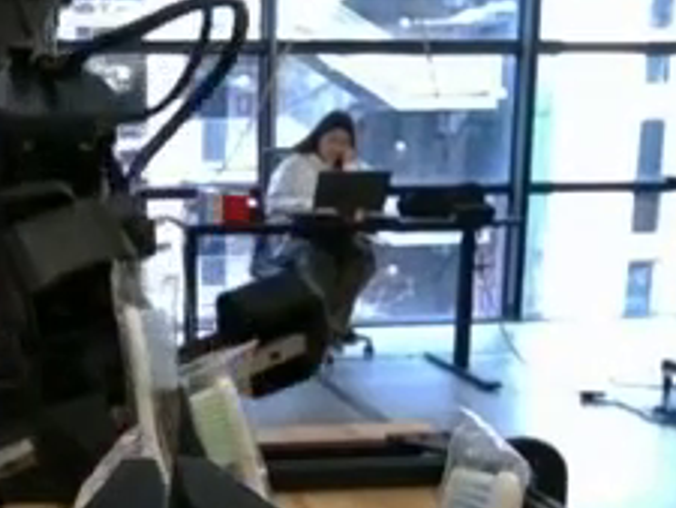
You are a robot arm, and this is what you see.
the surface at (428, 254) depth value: 4.87 metres
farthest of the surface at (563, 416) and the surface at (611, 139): the surface at (611, 139)
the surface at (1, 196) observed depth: 0.37 metres
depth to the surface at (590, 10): 5.23 metres
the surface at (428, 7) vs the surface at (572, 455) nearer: the surface at (572, 455)
